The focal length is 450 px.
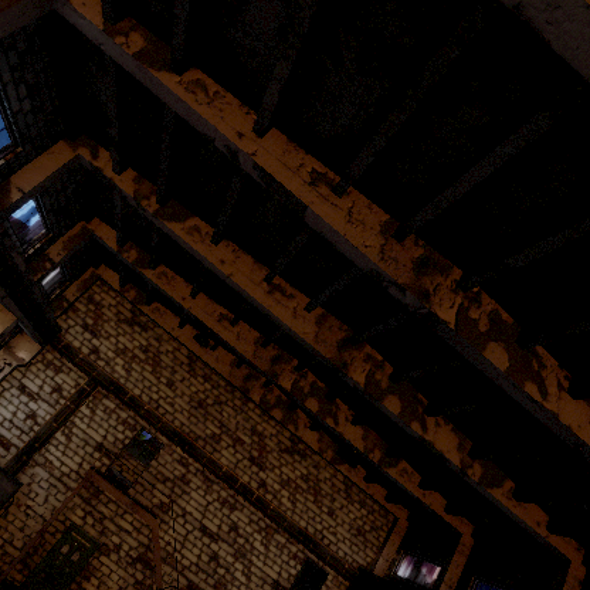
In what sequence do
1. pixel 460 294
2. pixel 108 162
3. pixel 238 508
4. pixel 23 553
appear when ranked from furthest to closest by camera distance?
pixel 238 508 > pixel 23 553 > pixel 108 162 > pixel 460 294

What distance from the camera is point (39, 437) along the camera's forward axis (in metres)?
16.9

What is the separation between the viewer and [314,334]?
39.3ft

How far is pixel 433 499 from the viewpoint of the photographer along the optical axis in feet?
53.9

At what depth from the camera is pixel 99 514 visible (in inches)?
663

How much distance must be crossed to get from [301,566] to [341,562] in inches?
69.8

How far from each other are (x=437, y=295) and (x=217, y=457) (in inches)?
553

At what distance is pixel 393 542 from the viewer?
19796 mm

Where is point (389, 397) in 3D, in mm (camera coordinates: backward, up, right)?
(-12124, -2765, 2515)

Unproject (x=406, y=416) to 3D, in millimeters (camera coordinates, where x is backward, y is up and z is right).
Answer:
(-12118, -3258, 2970)

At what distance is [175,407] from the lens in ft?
62.1

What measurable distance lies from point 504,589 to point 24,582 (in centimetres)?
1581

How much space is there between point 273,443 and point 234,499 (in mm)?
2789

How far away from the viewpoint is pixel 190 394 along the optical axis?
761 inches

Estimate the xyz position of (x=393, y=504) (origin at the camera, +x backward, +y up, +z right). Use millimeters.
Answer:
(-20336, -9469, 4437)

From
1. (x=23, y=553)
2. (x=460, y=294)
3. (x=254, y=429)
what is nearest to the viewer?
(x=460, y=294)

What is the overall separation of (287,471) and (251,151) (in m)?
15.7

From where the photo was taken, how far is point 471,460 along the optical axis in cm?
1235

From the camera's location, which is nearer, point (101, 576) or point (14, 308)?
point (14, 308)

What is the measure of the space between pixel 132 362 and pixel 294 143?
14.0m

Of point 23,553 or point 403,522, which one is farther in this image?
point 403,522

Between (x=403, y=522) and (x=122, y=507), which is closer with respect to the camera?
(x=122, y=507)

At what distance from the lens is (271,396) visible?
20.1m
